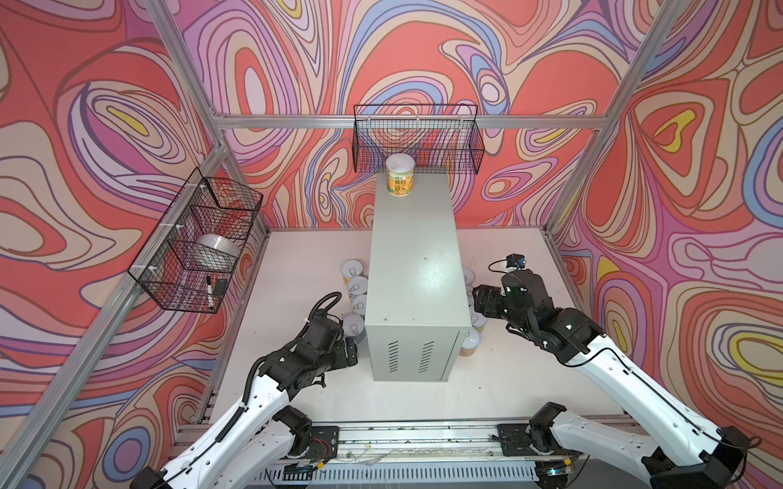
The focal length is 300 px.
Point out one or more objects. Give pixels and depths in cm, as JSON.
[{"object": "orange green labelled can", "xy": [469, 349], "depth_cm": 85.2}, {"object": "silver tape roll", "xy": [215, 251], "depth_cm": 71.5}, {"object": "can right row back", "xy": [469, 277], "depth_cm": 101.4}, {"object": "grey metal cabinet", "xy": [417, 318], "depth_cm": 58.8}]
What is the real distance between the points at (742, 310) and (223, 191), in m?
1.327
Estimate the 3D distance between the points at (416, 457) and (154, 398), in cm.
63.5
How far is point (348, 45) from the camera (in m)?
0.799
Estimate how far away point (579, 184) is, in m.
1.093
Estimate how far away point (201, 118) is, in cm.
87.6
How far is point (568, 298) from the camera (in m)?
1.040
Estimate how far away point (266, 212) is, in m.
1.203
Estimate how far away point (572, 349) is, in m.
0.475
